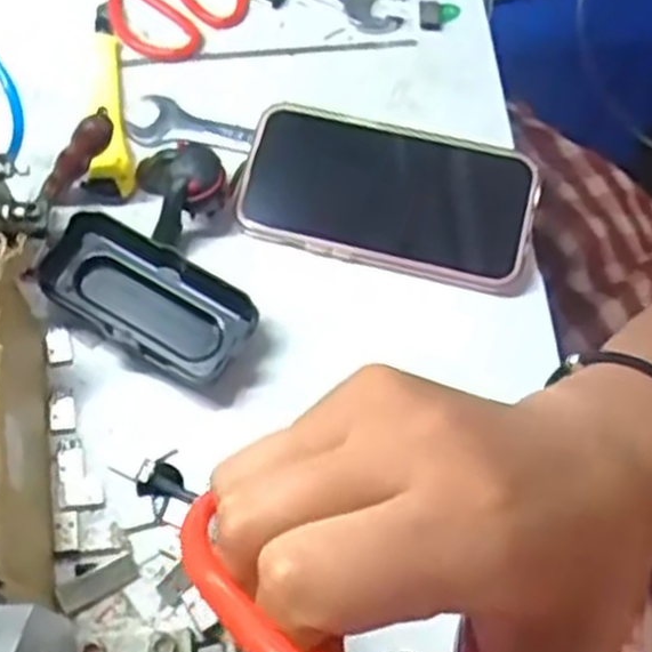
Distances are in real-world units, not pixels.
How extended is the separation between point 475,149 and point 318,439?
0.316 m

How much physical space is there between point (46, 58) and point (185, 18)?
0.089 m

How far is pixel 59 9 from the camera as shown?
54.1cm

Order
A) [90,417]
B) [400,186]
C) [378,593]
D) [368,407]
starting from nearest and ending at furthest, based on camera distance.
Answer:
[378,593] < [368,407] < [90,417] < [400,186]

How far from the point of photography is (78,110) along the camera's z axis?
1.685 feet

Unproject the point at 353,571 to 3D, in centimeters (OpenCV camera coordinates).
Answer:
(0.5, 4.6, 17.8)

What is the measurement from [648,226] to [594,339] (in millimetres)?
114

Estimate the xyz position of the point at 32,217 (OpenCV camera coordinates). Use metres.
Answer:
(-0.155, -0.057, 0.466)

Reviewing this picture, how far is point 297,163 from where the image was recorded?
0.504m

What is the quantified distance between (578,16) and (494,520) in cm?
95.6

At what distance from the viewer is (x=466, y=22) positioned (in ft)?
1.797

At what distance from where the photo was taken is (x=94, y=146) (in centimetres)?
44.7

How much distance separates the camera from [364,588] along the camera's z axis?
0.178 metres

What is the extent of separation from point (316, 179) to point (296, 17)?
110 mm

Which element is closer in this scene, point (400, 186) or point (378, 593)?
point (378, 593)

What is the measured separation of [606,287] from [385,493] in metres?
0.433

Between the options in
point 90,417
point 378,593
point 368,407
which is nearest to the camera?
point 378,593

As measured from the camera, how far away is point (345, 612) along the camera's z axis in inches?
6.94

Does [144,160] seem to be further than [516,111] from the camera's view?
No

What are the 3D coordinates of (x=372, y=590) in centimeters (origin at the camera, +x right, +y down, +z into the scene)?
(0.8, 4.9, 17.8)

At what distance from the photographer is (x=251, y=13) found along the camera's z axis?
1.775 feet

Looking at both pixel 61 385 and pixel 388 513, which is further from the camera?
pixel 61 385

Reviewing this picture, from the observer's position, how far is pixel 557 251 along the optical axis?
601 mm
